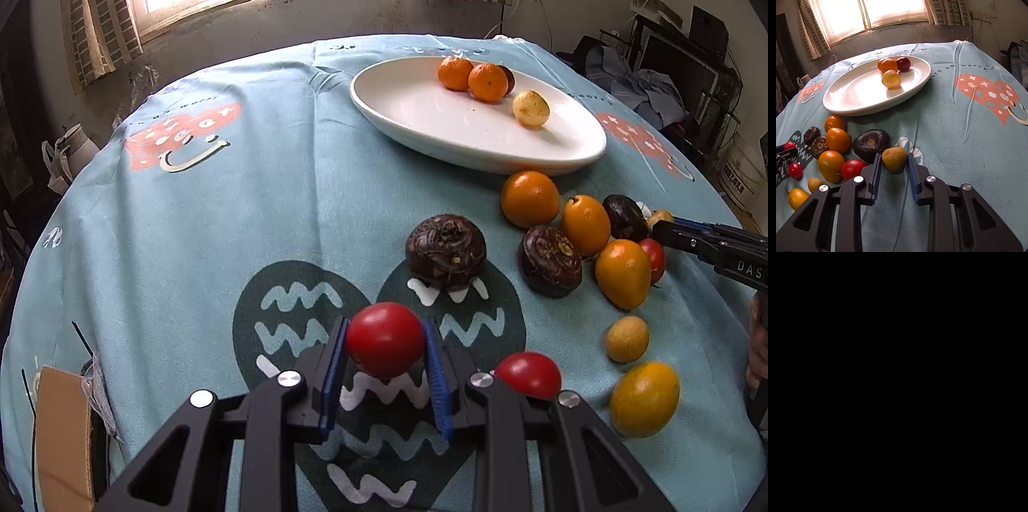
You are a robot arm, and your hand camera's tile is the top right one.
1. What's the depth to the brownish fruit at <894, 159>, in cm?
11.1 cm.
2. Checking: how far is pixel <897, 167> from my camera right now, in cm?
11.1 cm.
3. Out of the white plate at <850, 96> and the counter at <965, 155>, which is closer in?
The counter.
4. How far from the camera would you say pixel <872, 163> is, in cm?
13.5 cm.
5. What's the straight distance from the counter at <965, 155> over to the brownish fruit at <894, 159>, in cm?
7.8 cm.
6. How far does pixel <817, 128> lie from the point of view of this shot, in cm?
19.5 cm.
